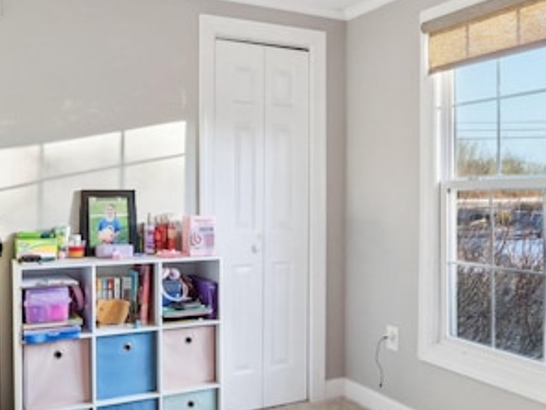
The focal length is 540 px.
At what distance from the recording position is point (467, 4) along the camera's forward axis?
273 cm

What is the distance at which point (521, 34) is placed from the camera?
2.50 metres

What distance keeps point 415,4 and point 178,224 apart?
1.75 meters

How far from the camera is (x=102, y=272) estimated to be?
2.70 metres

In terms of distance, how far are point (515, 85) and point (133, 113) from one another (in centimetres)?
186

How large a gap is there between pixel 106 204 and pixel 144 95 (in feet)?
2.07

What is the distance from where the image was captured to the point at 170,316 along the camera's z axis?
104 inches

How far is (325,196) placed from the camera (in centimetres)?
344

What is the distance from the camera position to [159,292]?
2596 mm

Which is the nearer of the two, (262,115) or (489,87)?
(489,87)

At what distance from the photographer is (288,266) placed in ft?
11.0

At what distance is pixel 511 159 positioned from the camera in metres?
2.65

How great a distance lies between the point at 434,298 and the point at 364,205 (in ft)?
2.32

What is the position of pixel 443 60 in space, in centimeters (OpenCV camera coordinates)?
(85, -74, 285)

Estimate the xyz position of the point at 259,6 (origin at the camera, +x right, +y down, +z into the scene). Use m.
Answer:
(-0.09, -1.17, 3.17)

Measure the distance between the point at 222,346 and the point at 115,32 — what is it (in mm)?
1751

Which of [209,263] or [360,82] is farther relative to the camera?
[360,82]

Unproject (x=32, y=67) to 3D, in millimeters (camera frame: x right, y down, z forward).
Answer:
(-1188, -677, 2543)

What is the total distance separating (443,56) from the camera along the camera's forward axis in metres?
2.85

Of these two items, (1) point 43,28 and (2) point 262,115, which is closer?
(1) point 43,28

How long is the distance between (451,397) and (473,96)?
4.94 feet
